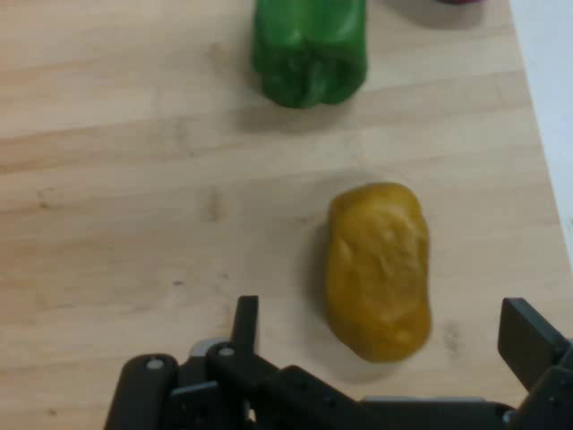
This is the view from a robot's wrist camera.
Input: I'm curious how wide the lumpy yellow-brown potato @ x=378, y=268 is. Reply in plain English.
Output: The true width of the lumpy yellow-brown potato @ x=378, y=268 is 52 mm.
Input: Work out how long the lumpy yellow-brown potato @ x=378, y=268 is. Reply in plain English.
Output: A ruler laid along the lumpy yellow-brown potato @ x=378, y=268 would read about 93 mm.
